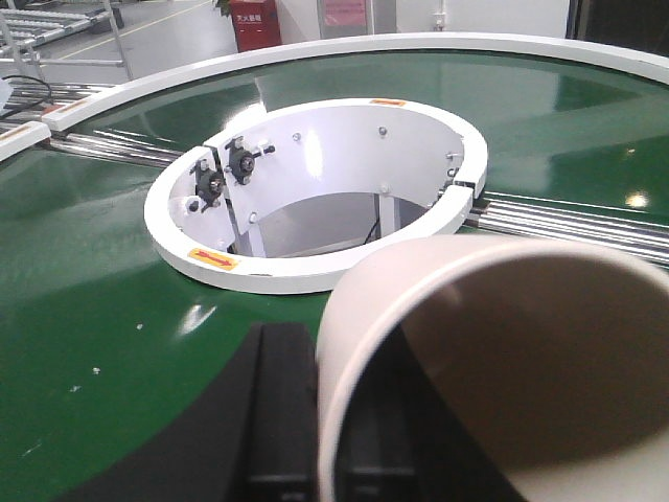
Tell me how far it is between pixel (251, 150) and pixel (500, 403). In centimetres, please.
Just about 101.8 centimetres.
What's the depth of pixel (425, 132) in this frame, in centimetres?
About 106.0 centimetres.
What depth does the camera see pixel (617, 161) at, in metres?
Roughly 0.885 metres.
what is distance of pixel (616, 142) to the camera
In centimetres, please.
I'd say 94.2 centimetres.
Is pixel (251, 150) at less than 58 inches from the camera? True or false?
true
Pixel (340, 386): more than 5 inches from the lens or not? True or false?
false
